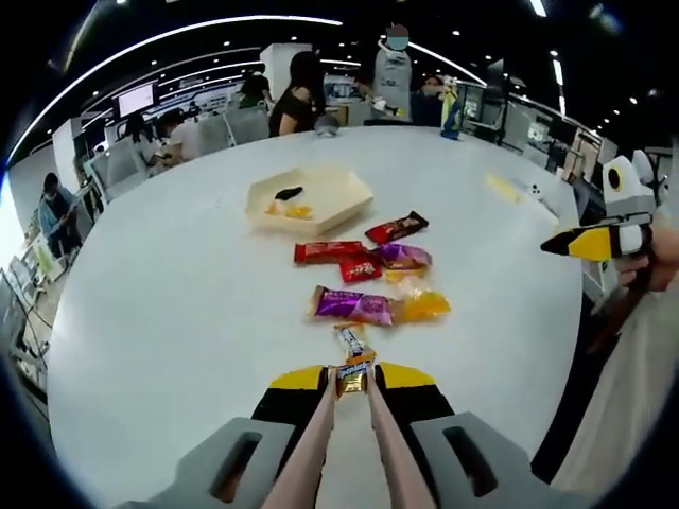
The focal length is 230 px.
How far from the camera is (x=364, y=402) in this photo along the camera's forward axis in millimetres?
150

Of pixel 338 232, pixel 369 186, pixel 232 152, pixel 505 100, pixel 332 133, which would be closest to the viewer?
pixel 338 232

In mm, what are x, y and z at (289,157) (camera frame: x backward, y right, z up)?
(-604, -169, 307)

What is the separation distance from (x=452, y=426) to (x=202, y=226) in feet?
1.350

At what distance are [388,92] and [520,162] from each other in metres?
0.943

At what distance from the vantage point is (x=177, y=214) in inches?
14.39

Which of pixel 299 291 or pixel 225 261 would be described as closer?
pixel 299 291

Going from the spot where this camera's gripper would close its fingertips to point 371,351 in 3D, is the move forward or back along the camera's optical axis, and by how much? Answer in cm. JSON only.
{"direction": "forward", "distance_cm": 5.8}

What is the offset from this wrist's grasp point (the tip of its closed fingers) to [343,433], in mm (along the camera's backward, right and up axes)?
(-7, 1, -77)

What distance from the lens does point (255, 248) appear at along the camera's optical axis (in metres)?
0.285

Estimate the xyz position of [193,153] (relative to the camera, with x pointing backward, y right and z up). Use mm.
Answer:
(-1321, -1199, 847)

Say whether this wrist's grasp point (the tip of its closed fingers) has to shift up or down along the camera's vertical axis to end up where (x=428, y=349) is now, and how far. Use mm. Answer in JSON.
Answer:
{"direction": "down", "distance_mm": 30}

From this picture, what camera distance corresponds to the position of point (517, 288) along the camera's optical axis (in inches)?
9.29

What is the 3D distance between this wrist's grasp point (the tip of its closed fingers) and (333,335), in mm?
74

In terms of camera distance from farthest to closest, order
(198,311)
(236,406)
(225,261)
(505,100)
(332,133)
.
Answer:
1. (505,100)
2. (332,133)
3. (225,261)
4. (198,311)
5. (236,406)

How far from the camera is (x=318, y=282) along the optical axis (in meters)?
0.244

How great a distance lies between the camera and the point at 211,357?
0.168 meters

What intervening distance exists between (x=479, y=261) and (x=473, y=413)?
0.676 ft

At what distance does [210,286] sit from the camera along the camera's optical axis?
9.13 inches

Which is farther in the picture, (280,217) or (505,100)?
(505,100)

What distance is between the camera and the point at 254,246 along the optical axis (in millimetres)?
288

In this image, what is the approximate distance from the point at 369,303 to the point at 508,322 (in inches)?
6.51

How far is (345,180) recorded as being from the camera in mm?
406

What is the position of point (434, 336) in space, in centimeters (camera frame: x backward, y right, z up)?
(-19.4, 8.4, -7.2)

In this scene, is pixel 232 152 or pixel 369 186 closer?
pixel 369 186

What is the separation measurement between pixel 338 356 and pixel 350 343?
1.6cm

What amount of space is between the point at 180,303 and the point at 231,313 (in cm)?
7.6
